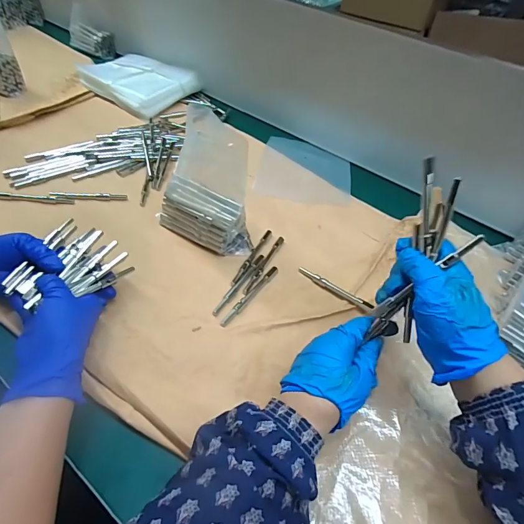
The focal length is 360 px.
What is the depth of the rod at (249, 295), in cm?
46.0
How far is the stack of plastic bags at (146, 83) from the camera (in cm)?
80.0
